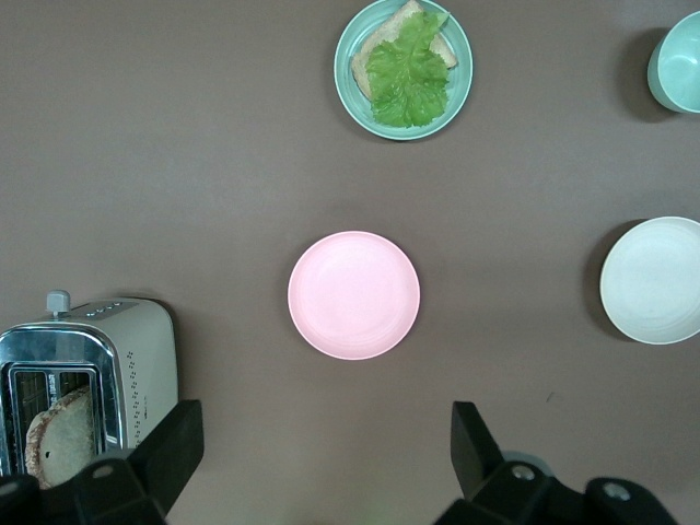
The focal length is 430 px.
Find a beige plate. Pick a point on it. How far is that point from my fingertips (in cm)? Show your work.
Where the fingertips would meet: at (326, 427), depth ≈ 16.4 cm
Beige plate: at (655, 280), depth ≈ 65.4 cm
Ahead = object depth − fingertip depth = 65.4 − 16.4 = 49.0 cm
Right of the fingertips ≈ 48.1 cm
Down from the fingertips ≈ -4.2 cm
Straight-line distance = √(ahead² + right² + down²) = √(49.0² + 48.1² + (-4.2)²) = 68.8 cm
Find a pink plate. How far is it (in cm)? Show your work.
Pixel: (352, 294)
Edges: (288, 295), (420, 295)
Apparent span = 420 − 288 = 132 px
True span ≈ 20.1 cm
Distance from the camera = focal length × true span ÷ apparent span = 430 × 20.1 ÷ 132 = 65.5 cm
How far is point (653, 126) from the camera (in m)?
0.644
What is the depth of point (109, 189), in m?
0.641
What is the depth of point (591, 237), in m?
0.658
